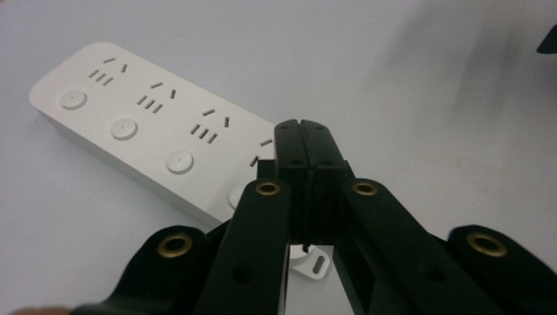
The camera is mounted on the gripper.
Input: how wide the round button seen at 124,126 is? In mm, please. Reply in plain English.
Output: I'd say 15 mm.
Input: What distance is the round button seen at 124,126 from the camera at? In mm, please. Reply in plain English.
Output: It's about 170 mm away.
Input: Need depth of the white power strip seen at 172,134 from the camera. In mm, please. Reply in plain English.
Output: Estimated at 171 mm.
